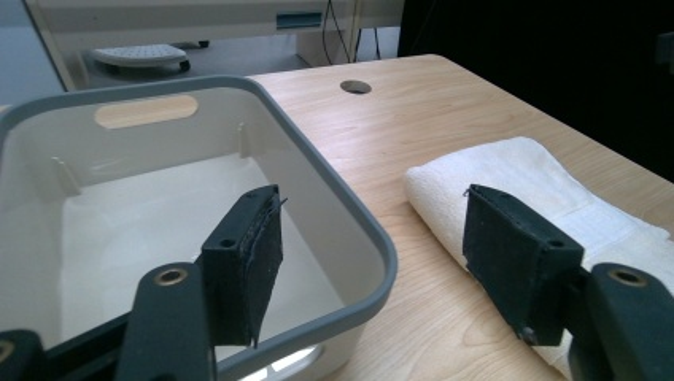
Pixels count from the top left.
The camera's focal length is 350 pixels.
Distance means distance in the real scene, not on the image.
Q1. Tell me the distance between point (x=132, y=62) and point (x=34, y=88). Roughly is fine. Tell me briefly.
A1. Around 0.57 m.

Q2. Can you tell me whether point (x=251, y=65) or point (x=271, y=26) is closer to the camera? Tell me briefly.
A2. Point (x=271, y=26) is closer to the camera.

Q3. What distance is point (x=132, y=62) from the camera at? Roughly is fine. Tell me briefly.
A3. About 1.62 m.

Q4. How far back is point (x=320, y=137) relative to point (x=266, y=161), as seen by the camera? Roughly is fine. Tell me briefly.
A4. My estimate is 0.08 m.

